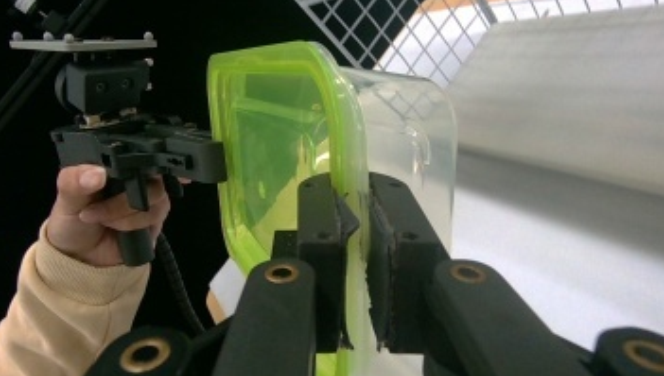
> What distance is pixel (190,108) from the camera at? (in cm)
113.0cm
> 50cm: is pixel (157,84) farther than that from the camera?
yes
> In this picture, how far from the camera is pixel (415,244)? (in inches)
3.0in
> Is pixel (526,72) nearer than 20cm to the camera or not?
no
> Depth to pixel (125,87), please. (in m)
0.267m
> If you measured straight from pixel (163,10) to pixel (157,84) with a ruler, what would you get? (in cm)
18.7cm
